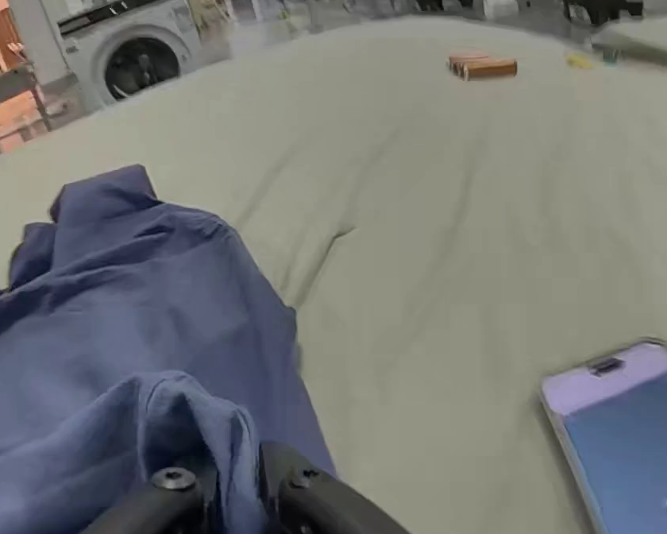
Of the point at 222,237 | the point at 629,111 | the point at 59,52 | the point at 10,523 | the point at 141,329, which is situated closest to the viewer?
the point at 10,523

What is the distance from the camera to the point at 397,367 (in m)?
0.217

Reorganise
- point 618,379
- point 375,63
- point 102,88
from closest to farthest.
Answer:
point 618,379 → point 375,63 → point 102,88

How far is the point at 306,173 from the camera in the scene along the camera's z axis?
1.296 feet

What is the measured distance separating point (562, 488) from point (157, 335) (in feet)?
0.722

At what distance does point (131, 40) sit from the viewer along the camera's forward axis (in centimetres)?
167.3

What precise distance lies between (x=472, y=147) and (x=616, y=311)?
0.214m

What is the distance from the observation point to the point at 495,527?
14.9 cm

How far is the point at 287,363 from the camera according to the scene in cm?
21.1

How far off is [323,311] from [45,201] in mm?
430

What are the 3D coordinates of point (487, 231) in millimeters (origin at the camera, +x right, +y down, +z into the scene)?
(102, -22, 287)

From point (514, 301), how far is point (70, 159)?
643mm

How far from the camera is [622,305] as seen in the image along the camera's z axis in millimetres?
217

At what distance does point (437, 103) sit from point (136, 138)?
0.416m

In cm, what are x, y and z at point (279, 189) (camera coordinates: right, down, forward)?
(-4.6, -6.6, 37.9)

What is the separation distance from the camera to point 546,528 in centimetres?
14.3

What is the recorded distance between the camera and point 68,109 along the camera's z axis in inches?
165.78

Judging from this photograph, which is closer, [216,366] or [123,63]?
[216,366]

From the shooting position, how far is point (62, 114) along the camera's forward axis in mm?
4096

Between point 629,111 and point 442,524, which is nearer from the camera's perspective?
point 442,524

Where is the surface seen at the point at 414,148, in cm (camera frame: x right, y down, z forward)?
(7.5, -10.6, 40.0)

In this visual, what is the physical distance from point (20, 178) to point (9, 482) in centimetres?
63.3

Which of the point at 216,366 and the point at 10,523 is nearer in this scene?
the point at 10,523
